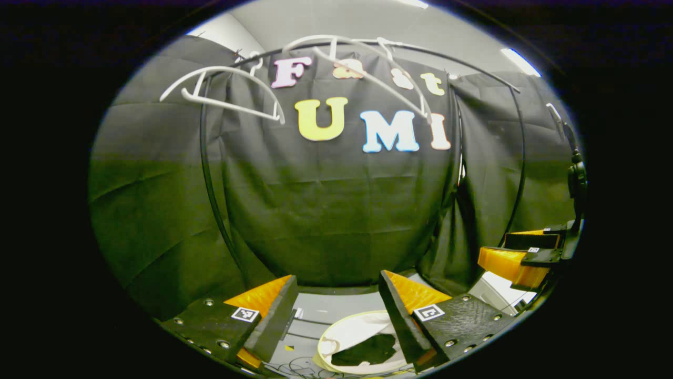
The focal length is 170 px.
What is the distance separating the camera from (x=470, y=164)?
31.98 inches

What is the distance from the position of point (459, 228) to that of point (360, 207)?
722 millimetres

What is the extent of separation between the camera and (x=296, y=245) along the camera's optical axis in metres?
0.95

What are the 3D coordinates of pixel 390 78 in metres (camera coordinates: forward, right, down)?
(0.877, 0.386, -0.906)

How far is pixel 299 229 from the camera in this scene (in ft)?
3.10

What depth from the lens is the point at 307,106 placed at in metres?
0.91

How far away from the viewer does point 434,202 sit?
3.161ft

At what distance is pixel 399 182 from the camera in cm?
92.2

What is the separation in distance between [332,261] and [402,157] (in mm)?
839

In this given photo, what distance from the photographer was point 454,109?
85.5cm

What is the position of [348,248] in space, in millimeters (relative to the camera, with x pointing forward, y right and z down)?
(971, 75, 392)

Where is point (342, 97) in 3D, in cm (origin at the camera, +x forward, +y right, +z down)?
(90.5, 3.8, -67.3)

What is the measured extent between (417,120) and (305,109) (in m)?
0.71

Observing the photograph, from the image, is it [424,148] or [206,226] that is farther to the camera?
[424,148]

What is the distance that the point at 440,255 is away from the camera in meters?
0.91

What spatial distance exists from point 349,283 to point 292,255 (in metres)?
0.47

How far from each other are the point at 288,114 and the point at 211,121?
0.51 meters

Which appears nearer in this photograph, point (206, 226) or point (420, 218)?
point (206, 226)

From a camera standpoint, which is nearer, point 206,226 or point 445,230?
point 206,226

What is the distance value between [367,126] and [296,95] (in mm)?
519

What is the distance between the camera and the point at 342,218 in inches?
37.08
